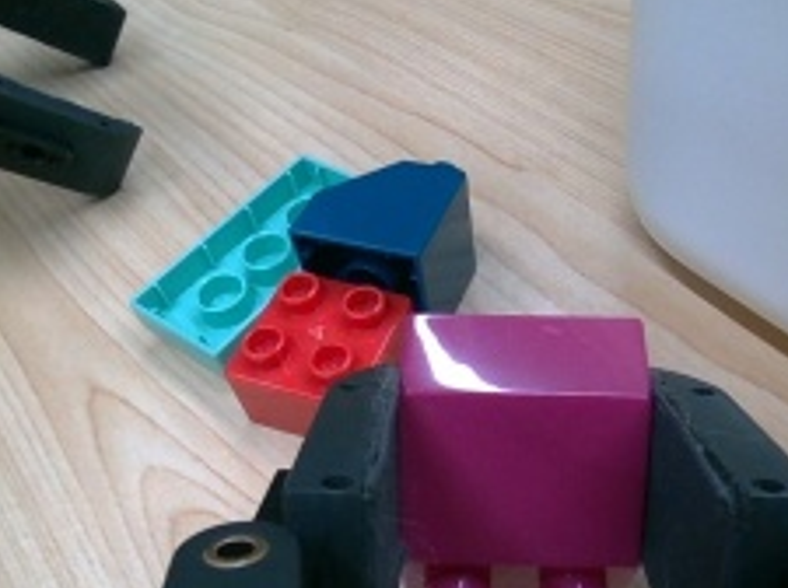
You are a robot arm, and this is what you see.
To place the magenta brick seen at 523,414 at the dark blue block seen at 383,236, the robot would have to move it horizontally to the left in the image.
Pushing the magenta brick seen at 523,414 to the dark blue block seen at 383,236 moves it, in depth from the camera, farther
Vertical direction of the magenta brick seen at 523,414 from the dark blue block seen at 383,236 in the frame: down
